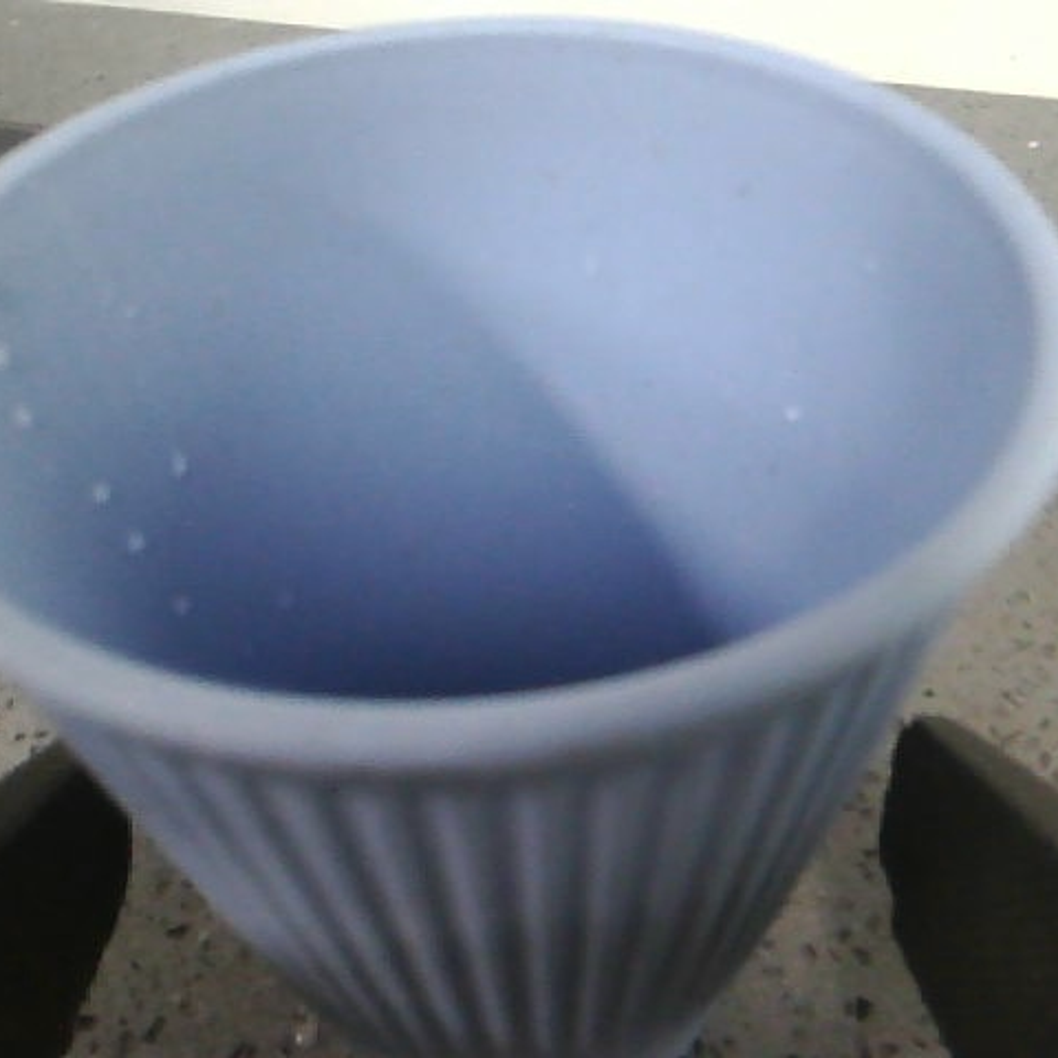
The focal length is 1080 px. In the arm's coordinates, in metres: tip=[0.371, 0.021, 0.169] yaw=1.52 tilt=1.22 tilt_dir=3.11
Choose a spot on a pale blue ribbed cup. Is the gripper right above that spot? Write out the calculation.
Pale blue ribbed cup: at (468, 450)
Going straight down, the gripper lands at: (554, 991)
Offset right in the image ≈ -0.005 m
Offset up in the image ≈ 0.030 m
Image right, in the arm's axes = (cos(yaw), sin(yaw)) = (cos(1.52), sin(1.52)) = (0.051, 0.999)
Image up, in the arm's axes = (-sin(yaw), cos(yaw)) = (-0.999, 0.051)
Move = offset right × image right + offset up × image up = -0.005 × (0.051, 0.999) + 0.030 × (-0.999, 0.051) = (-0.030, -0.003) m
New position = tip + move = (0.371, 0.021) + (-0.030, -0.003) = (0.341, 0.018) m
Length of the move = √((-0.030)² + (-0.003)²) = 0.030 m
Lined up (within 0.02 m)? 0.030 ≥ 0.02, so no
